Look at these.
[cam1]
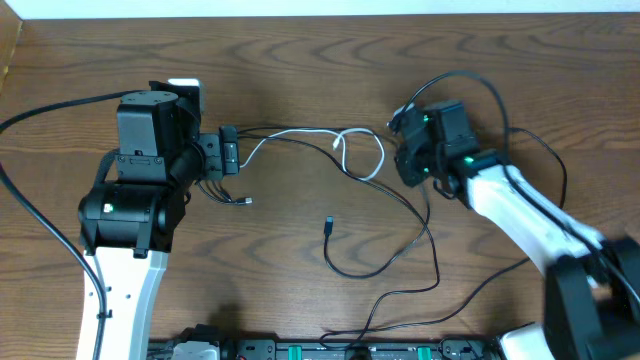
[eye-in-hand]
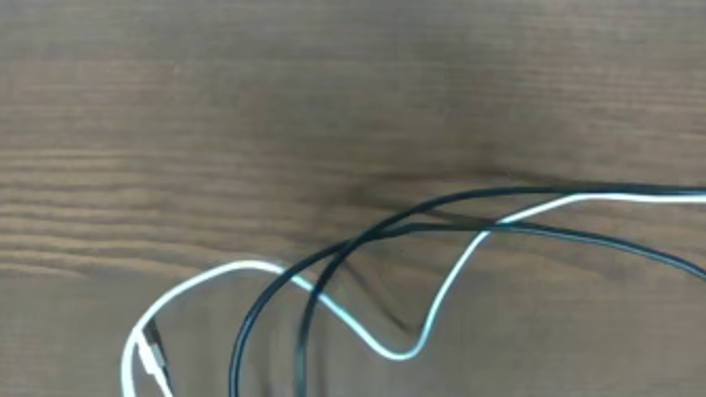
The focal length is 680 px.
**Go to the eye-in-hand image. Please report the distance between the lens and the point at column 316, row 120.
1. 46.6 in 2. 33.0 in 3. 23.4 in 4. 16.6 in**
4. 16.6 in

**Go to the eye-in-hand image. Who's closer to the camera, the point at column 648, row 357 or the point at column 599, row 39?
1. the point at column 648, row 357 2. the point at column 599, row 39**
1. the point at column 648, row 357

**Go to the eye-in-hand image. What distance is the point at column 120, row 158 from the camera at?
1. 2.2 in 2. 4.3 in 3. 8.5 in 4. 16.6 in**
4. 16.6 in

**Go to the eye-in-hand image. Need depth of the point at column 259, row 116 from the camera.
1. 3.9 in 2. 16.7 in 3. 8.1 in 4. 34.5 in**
2. 16.7 in

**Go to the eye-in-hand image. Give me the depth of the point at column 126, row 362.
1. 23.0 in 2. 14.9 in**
2. 14.9 in

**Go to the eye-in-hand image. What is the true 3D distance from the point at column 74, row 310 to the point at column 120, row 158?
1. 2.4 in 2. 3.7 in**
2. 3.7 in

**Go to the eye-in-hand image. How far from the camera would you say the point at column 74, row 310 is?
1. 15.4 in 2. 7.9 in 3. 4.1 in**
1. 15.4 in

